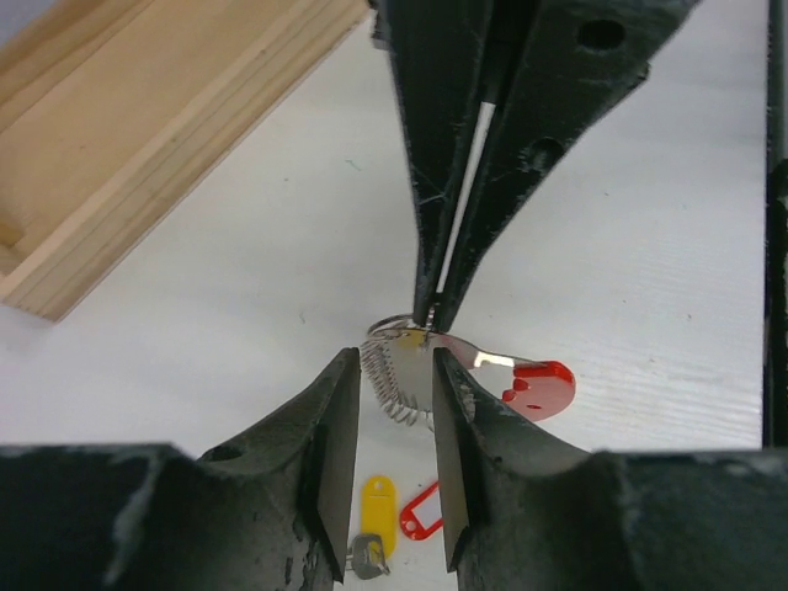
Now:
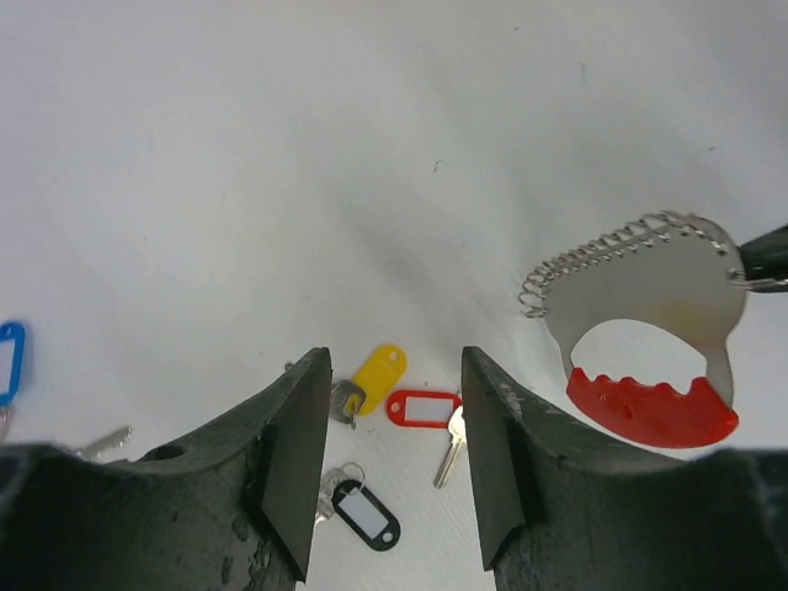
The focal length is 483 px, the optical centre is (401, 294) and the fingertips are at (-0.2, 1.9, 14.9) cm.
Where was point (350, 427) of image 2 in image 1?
[385, 575]
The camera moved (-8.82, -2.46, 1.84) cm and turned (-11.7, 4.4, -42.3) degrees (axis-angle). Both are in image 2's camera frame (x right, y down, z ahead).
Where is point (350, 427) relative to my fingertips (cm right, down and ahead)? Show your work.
Match in image 1: (385, 575)
Lens distortion: small
With the camera's turn undone = (385, 575) rotated by (11.7, -4.4, 42.3) degrees = (213, 378)
Disparity in x = 213 - 350 = -137 px
Pixels from centre = 213 - 401 = -188 px
Depth = (focal length * move right - pixels from centre * move ahead) / disparity = (483 * (-8.82) - (-188) * 1.84) / (-137) = (-4260.06 - (-345.92)) / (-137) = -3914.14 / (-137) = 28.6 cm
Right of the camera = (x - centre x) * depth / focal length = (350 - 401) * 28.6 / 483 = -3.0 cm
Down from the camera = (y - centre y) * depth / focal length = (427 - 294) * 28.6 / 483 = 7.9 cm
From the fingertips = (right, down, depth) - fingertips = (-3.0, 7.9, 28.6) - (-0.2, 1.9, 14.9) = (-2.8, 6.0, 13.7) cm
Between the fingers? no
